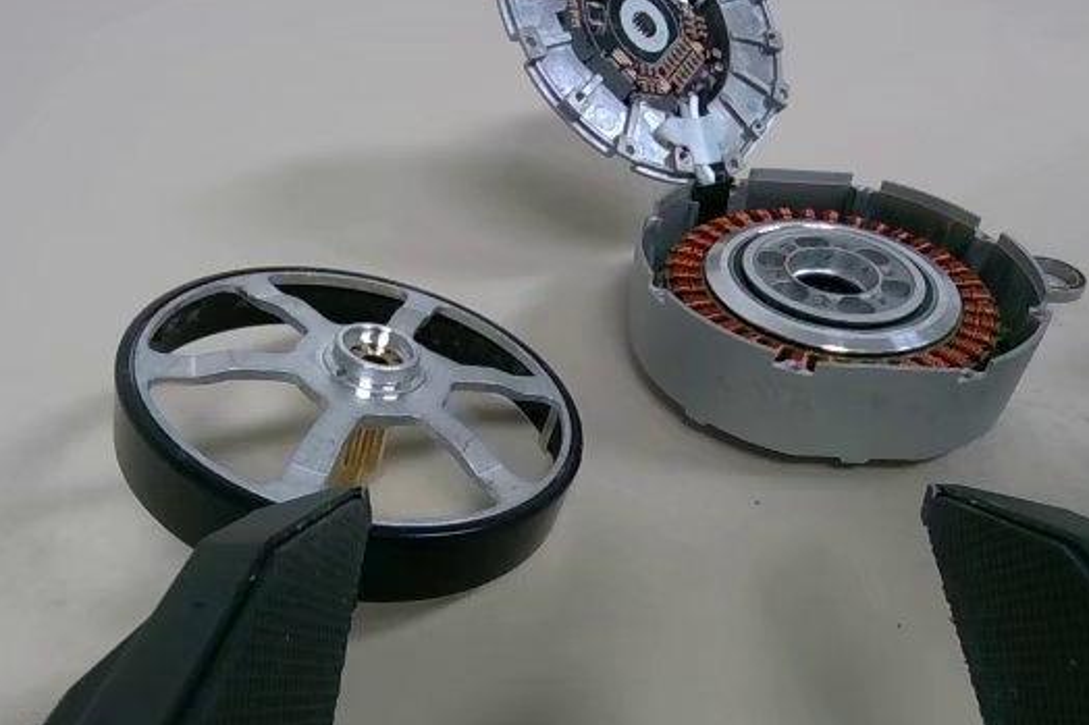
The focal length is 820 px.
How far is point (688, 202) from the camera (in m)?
0.216
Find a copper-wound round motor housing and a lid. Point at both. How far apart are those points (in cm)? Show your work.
Copper-wound round motor housing: pixel (834, 318), depth: about 17.9 cm
Lid: pixel (649, 42), depth: about 22.0 cm
Gap in the image plane: about 9.0 cm
Depth gap = 22.0 - 17.9 = 4.1 cm
Total distance = sqrt(gap in the image plane^2 + depth gap^2) = sqrt(9.0^2 + 4.1^2) = 9.9 cm
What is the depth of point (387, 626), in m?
0.140
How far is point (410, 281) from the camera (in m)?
0.215
